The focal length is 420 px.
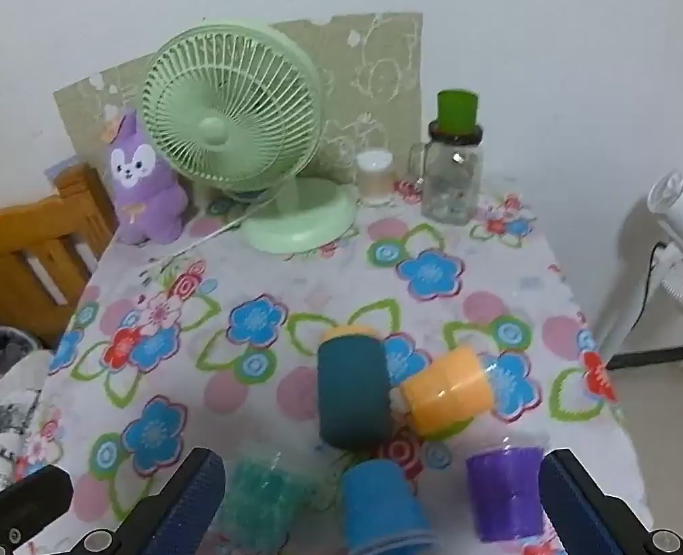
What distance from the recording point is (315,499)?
1.082ft

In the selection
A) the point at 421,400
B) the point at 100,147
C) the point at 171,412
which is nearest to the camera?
the point at 421,400

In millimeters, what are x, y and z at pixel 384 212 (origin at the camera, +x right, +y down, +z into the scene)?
(63, -99, 622)

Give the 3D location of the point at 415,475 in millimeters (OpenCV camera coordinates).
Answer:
(65, 175, 335)

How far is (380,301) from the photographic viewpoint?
493 millimetres

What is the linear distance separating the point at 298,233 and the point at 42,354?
0.624 metres

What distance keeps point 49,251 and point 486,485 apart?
885 millimetres

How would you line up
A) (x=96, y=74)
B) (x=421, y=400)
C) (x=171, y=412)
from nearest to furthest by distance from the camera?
(x=421, y=400)
(x=171, y=412)
(x=96, y=74)

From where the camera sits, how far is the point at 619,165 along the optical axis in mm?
643

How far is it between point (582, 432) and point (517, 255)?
0.865 feet

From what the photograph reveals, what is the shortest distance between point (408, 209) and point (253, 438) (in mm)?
402

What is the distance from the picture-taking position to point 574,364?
39.4 centimetres

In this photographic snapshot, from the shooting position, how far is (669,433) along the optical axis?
37.35 inches

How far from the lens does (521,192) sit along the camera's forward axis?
640 mm

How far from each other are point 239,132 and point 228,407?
0.286 metres

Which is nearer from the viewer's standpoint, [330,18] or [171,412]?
[171,412]

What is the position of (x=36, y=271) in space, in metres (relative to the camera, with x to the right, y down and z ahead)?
(-0.723, -0.045, 0.790)

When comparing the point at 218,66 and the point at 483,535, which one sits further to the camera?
the point at 218,66

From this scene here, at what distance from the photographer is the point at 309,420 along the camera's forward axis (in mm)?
390

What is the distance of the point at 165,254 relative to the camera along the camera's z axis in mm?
621

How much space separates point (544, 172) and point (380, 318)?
448 mm

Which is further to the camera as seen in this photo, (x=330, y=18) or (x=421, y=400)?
(x=330, y=18)

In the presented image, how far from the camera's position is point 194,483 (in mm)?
93
